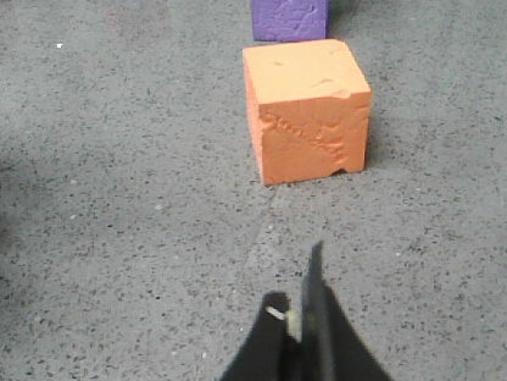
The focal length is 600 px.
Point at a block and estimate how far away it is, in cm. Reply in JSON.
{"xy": [307, 88], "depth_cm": 32.7}
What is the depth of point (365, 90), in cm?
32.7
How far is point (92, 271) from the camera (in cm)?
31.1
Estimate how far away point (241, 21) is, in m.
0.512
